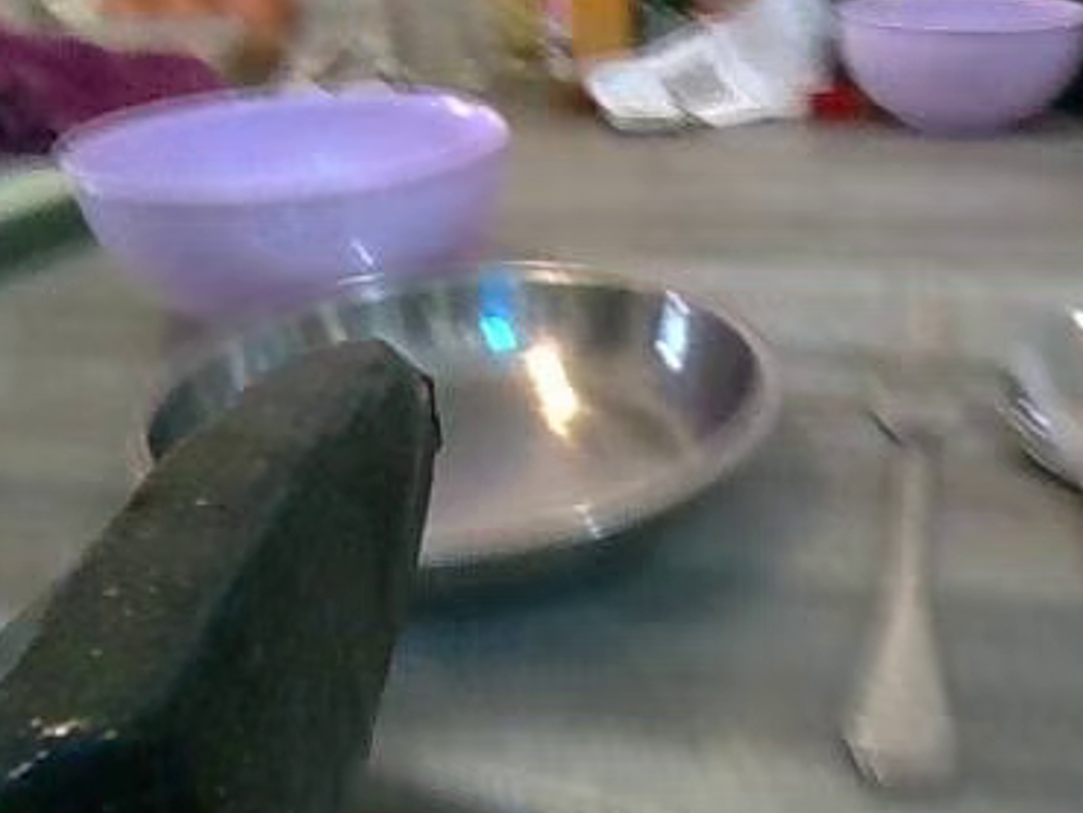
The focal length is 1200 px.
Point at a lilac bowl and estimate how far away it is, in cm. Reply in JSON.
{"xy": [925, 48], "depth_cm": 61.7}
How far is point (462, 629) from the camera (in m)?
0.26
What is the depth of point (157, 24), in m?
0.77
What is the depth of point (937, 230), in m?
0.50
